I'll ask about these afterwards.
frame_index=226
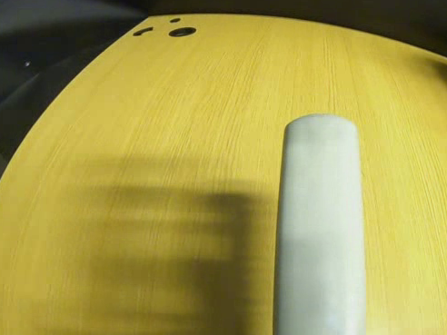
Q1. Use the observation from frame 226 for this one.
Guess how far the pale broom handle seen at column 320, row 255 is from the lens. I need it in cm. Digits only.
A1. 9.5

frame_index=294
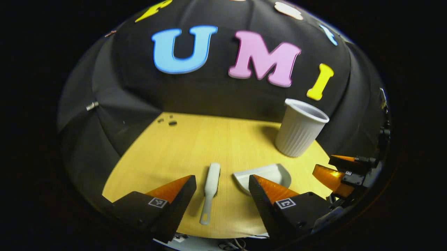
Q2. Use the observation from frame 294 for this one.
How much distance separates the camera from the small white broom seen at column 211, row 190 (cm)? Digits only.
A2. 25.9

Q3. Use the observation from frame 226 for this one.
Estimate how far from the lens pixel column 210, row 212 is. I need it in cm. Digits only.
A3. 26.0

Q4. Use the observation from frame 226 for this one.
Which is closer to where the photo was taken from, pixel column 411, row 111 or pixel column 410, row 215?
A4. pixel column 410, row 215

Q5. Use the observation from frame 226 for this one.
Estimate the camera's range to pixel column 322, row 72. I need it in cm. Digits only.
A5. 41.4

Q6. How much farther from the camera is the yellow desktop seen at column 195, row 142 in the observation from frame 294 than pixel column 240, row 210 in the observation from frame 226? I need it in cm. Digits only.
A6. 25.0

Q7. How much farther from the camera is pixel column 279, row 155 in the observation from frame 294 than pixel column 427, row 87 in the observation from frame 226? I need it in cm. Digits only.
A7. 6.6

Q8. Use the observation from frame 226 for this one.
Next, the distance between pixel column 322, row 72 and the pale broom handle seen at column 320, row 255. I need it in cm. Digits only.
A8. 39.6

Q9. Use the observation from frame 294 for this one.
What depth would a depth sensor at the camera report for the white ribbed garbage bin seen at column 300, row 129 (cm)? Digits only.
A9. 38.3

